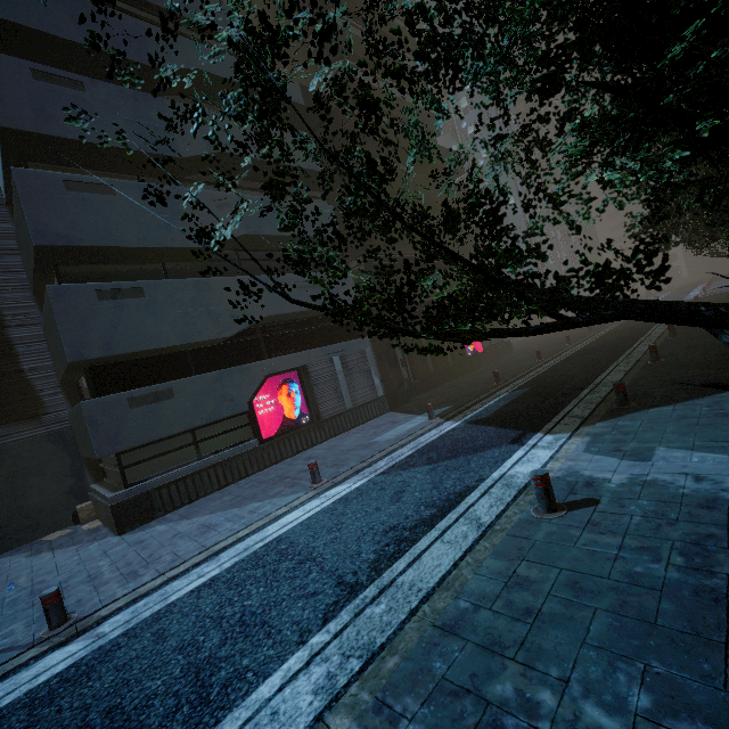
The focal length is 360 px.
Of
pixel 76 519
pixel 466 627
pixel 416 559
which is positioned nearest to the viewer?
pixel 466 627

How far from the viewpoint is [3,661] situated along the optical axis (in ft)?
16.4

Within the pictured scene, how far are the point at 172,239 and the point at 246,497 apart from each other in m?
8.04

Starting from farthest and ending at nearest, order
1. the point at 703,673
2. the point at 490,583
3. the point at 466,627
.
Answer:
the point at 490,583 → the point at 466,627 → the point at 703,673

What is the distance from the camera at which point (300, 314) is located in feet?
48.5

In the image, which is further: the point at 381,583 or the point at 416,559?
the point at 416,559

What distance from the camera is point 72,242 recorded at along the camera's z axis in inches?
375

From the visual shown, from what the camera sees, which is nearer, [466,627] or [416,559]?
[466,627]

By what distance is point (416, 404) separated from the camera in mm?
16172

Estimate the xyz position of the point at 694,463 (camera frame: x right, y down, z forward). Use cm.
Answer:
(467, 140, 516)

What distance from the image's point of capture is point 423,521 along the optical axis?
575cm

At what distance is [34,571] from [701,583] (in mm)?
11931

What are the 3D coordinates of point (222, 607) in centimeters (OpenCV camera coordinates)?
(-191, 328, 491)

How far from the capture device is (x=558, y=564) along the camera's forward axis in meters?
3.91

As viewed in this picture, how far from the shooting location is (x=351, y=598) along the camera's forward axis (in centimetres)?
437

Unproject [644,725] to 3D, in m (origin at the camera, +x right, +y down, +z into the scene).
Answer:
(1.76, 2.27, 2.29)

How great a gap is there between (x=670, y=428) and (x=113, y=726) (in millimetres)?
8720

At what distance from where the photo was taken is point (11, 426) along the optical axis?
36.3 feet

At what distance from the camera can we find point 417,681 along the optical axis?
3012 mm

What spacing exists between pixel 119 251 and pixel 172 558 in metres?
8.56

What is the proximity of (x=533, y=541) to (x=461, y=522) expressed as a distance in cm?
118

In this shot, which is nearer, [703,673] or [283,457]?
[703,673]

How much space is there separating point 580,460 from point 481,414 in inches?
209
